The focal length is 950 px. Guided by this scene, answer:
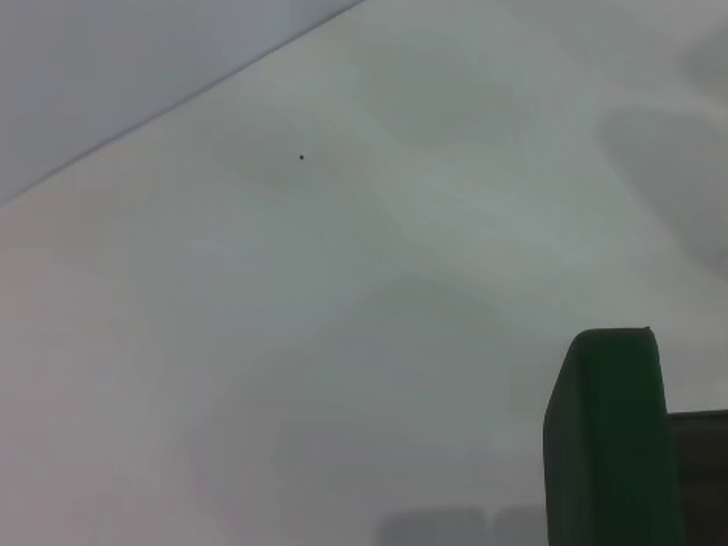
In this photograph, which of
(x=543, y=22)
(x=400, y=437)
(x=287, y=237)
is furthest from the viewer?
(x=543, y=22)

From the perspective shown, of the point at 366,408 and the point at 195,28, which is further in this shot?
the point at 195,28

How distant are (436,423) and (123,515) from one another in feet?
0.361

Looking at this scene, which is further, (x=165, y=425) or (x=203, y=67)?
(x=203, y=67)

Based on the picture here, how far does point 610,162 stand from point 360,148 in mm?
110

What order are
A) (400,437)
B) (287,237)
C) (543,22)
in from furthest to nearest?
(543,22) > (287,237) > (400,437)

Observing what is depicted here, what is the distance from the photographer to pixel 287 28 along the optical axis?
460mm

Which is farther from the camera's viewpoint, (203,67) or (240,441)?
(203,67)

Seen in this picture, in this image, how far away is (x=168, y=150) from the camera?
0.431 metres

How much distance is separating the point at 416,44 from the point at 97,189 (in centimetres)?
16.7

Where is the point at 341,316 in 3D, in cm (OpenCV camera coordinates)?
(-0.9, 1.7, 36.9)

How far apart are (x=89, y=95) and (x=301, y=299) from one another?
5.10 inches

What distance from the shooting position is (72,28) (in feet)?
1.250

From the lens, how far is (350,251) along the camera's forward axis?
388 mm

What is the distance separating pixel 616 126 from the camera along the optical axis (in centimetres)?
42.0

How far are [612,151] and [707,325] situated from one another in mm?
96

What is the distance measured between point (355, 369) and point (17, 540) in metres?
0.126

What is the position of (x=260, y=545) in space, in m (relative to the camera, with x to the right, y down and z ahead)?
(-0.034, 0.089, 0.315)

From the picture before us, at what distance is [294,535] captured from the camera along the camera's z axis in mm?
316

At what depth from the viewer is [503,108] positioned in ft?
1.421

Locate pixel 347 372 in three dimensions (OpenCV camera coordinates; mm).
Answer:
(-6, 37, 353)

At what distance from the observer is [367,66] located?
457 mm

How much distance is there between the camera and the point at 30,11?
1.195 feet
